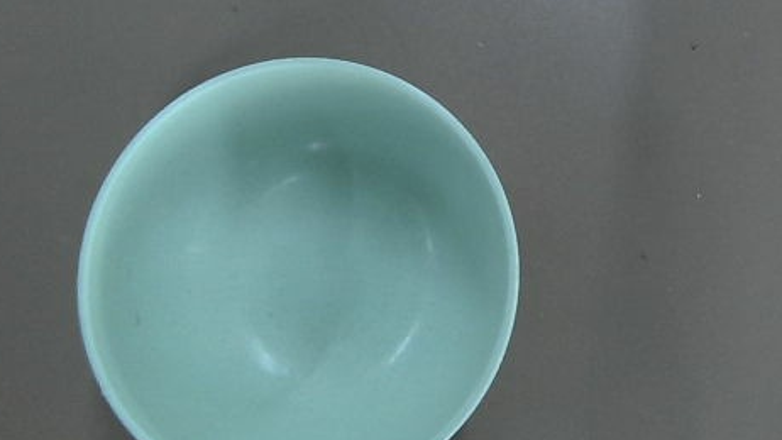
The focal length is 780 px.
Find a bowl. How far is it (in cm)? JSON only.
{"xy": [298, 263], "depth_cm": 29.1}
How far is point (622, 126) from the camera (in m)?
0.308
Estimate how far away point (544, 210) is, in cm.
30.2
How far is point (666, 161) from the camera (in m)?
0.306
